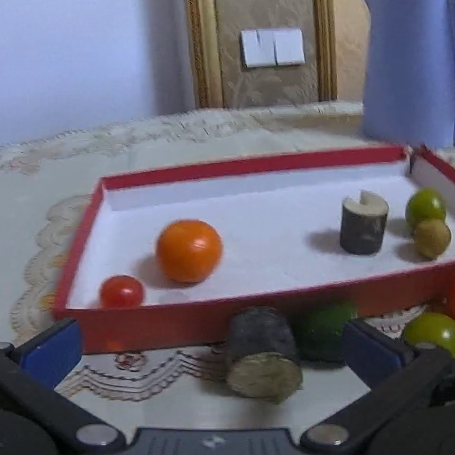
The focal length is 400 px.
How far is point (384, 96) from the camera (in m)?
0.47
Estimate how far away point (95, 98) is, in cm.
90.9
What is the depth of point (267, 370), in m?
0.16
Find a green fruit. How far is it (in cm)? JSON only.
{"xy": [434, 327], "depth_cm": 16.2}
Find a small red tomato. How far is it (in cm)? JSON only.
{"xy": [119, 291], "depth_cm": 21.9}
